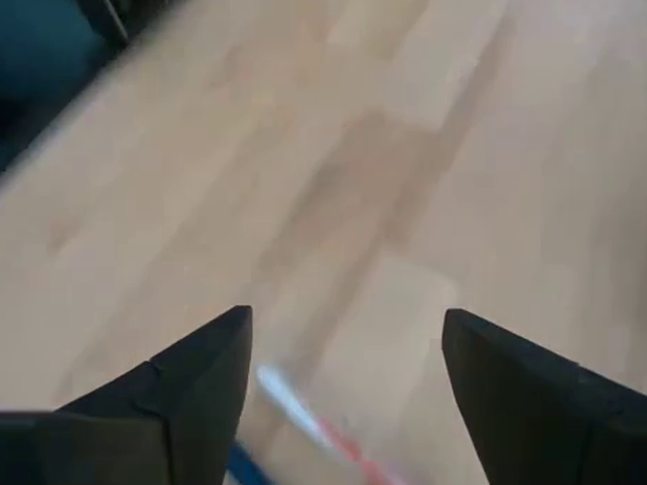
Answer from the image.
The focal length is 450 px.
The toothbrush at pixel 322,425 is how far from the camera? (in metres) 0.188 m
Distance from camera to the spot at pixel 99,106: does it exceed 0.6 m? No
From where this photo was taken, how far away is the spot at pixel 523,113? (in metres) 0.259 m
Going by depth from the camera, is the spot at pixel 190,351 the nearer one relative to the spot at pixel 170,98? Yes
